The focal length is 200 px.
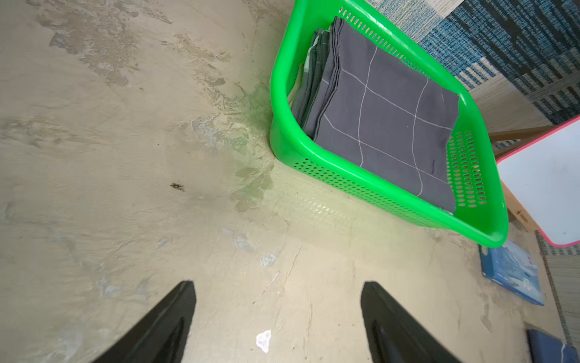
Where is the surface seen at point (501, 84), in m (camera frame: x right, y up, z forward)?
(0.542, 0.212, 0.498)

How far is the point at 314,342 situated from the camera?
218mm

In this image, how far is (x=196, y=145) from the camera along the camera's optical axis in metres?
0.23

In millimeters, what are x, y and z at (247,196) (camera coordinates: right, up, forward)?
(-40, -22, 235)

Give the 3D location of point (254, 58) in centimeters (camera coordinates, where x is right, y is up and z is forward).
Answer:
(-4.1, 16.4, 30.2)

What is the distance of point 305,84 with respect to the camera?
0.913ft

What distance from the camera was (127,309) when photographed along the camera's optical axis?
164 millimetres

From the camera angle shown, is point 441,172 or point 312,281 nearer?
point 312,281

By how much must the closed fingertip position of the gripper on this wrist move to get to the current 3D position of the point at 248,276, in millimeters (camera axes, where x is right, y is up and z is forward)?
(-35, -46, 115)

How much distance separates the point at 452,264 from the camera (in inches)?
13.83

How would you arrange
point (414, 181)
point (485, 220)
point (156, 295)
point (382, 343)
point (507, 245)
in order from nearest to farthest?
1. point (382, 343)
2. point (156, 295)
3. point (414, 181)
4. point (485, 220)
5. point (507, 245)

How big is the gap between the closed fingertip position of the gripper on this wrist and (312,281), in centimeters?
16.0

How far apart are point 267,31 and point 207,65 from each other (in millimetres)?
132

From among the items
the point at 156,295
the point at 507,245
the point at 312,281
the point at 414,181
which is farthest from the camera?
the point at 507,245

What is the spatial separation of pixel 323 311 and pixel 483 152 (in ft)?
1.14

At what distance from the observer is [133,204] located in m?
0.19

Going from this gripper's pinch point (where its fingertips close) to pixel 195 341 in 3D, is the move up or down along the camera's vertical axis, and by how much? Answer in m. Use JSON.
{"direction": "down", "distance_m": 0.084}

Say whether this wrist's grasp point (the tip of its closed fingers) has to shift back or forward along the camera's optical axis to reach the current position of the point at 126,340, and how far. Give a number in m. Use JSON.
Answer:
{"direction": "back", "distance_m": 0.020}

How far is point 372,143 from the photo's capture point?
0.27 metres

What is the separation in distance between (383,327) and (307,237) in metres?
0.17

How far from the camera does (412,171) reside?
0.894 feet

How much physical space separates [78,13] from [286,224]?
0.31 metres

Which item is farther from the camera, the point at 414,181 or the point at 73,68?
the point at 414,181

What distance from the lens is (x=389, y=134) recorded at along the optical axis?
28.7 cm

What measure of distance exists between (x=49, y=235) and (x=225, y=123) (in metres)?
0.18

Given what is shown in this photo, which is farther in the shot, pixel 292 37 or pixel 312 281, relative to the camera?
pixel 312 281

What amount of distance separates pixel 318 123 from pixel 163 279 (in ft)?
0.68
